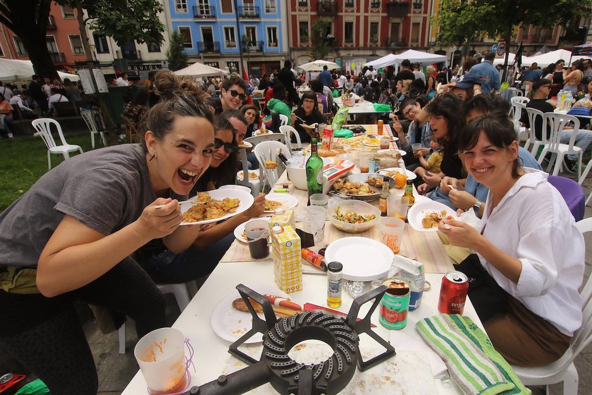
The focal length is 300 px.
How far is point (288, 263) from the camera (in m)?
1.419
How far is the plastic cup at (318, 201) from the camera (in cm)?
225.6
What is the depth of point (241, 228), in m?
1.991
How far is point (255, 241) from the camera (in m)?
1.712
